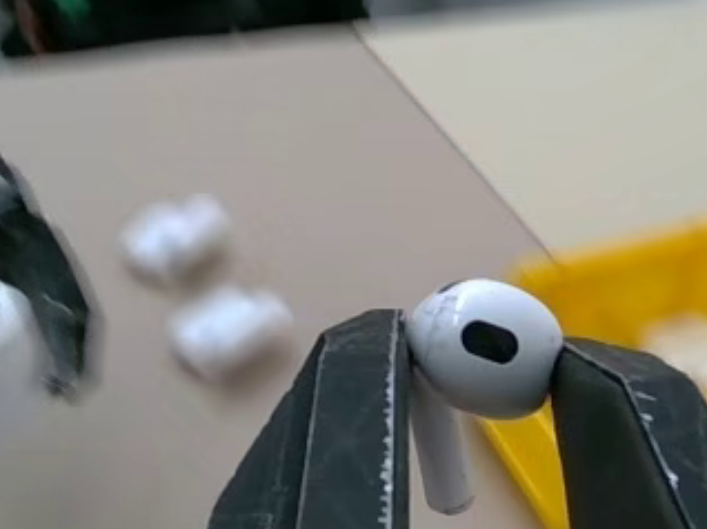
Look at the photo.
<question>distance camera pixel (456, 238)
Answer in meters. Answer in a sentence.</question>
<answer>Relative to the camera, pixel (456, 238) sits at a depth of 0.563 m.</answer>
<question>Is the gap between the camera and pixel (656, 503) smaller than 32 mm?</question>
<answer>Nope</answer>
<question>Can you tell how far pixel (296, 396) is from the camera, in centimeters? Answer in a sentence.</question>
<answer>In camera coordinates, pixel (296, 396) has a depth of 7.4 cm.</answer>
